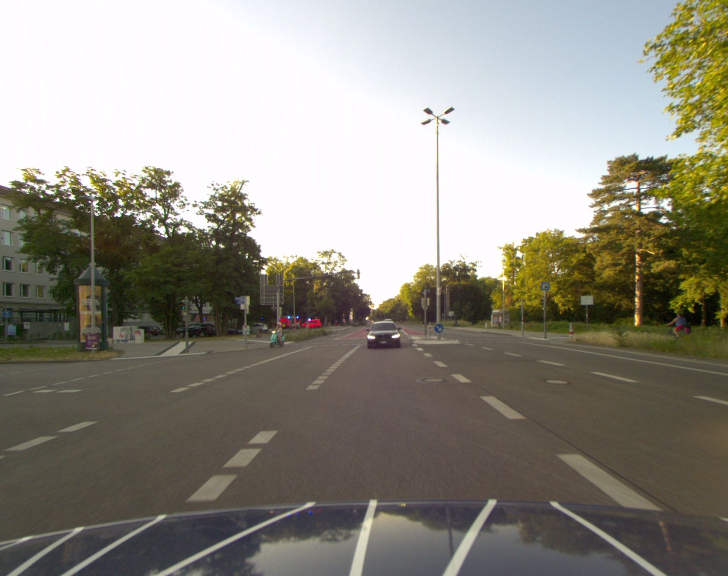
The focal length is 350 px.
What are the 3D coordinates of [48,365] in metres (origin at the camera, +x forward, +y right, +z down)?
(17.11, -15.17, 3.81)

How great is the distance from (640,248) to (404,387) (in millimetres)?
61440

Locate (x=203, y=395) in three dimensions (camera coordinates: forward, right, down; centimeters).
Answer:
(813, -375, 253)

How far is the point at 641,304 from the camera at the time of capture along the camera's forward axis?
5211cm

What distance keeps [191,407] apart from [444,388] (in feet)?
17.8

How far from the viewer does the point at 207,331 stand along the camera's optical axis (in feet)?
135

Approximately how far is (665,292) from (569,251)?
16770 millimetres

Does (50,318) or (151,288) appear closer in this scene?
(151,288)

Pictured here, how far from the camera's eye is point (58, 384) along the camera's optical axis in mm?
10516

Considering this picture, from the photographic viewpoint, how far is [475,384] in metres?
8.43

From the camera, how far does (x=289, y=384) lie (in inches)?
362

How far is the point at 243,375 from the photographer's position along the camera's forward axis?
11024 millimetres

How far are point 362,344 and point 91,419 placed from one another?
18148 millimetres

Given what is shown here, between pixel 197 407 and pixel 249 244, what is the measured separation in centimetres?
3437

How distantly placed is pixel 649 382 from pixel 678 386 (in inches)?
25.0

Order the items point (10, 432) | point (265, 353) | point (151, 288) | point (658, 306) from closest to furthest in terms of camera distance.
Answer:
point (10, 432) < point (265, 353) < point (151, 288) < point (658, 306)

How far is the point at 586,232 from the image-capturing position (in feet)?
172

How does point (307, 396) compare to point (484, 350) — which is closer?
point (307, 396)

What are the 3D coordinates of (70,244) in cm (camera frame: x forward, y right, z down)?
(3572, -2846, -396)

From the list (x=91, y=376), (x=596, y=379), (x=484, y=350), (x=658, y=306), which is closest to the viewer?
(x=596, y=379)

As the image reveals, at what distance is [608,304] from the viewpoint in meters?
60.7

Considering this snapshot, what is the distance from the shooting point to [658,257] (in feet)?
153

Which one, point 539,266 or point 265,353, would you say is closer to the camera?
point 265,353
